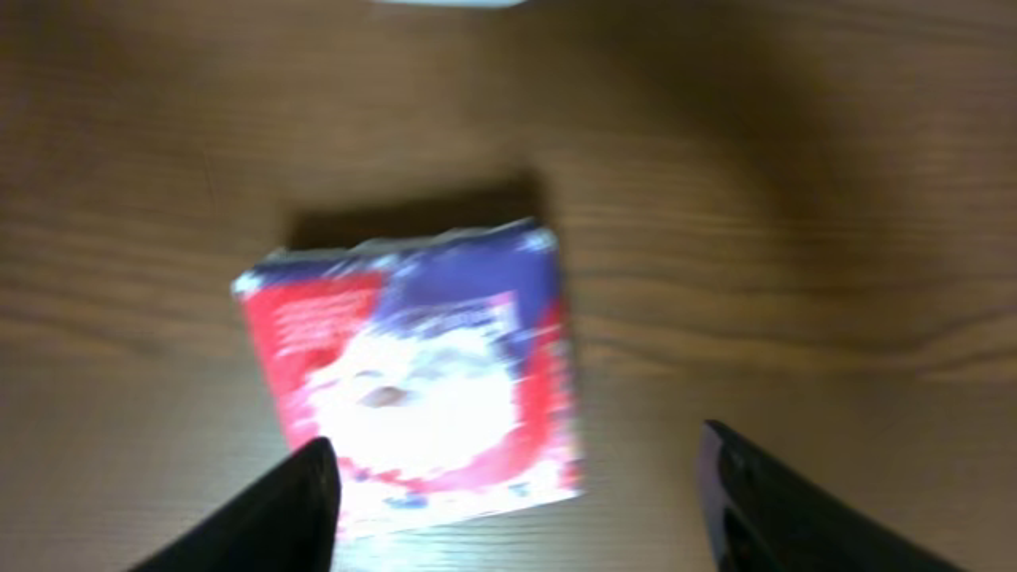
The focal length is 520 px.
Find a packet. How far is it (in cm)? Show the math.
Pixel: (410, 342)
Edges: (391, 241), (427, 524)
Apparent span = √((427 − 391)² + (524 − 241)²) = 285 px
Actual span ≈ 12.1 cm
Depth = focal length × actual span ÷ apparent span = 520 × 12.1 ÷ 285 = 22.1 cm
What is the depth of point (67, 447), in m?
0.255
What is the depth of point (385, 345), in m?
0.203
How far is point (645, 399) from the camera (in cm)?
28.2
